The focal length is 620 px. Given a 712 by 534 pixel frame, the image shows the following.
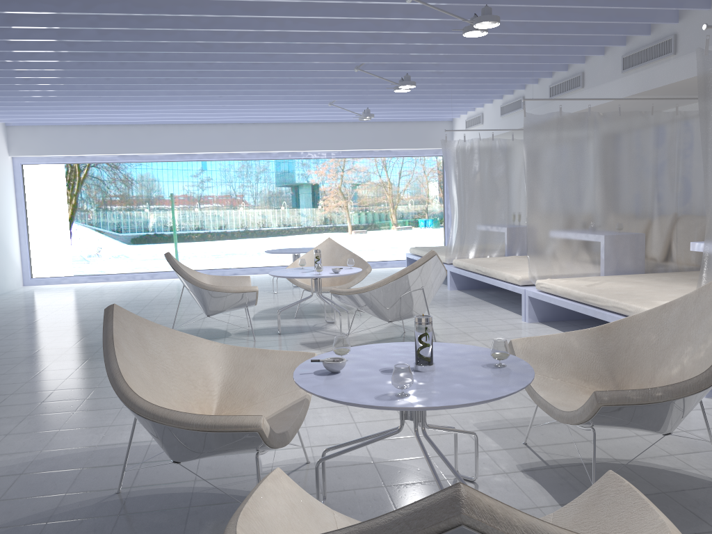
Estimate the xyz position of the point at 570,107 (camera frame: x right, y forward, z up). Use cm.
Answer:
(229, 659, 170)

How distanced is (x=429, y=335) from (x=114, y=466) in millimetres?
1581

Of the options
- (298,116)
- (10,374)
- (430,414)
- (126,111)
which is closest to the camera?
(430,414)

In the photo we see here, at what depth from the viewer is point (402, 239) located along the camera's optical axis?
12.3m

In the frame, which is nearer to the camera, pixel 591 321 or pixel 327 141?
pixel 591 321

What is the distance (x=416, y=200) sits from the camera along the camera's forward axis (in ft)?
40.2

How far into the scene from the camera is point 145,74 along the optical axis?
6.24 meters

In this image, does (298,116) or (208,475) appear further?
(298,116)

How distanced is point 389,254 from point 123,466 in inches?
395

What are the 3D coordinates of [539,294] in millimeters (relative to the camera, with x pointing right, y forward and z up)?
(1569, 5279, -235)

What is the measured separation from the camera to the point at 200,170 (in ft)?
37.8

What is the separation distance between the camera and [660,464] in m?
2.54

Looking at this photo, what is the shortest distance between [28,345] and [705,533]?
512 cm

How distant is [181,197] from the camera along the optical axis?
453 inches

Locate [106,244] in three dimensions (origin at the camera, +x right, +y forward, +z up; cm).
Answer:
(-460, 1138, 42)

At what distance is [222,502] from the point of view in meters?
2.34

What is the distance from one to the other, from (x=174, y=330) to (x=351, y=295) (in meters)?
2.13

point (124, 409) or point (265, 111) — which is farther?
point (265, 111)

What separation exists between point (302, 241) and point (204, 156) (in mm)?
2779

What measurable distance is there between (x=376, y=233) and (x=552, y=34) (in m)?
7.30

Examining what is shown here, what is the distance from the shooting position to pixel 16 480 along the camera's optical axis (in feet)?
8.50

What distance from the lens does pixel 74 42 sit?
202 inches

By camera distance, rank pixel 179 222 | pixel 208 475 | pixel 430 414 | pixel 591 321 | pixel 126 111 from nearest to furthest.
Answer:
pixel 208 475
pixel 430 414
pixel 591 321
pixel 126 111
pixel 179 222
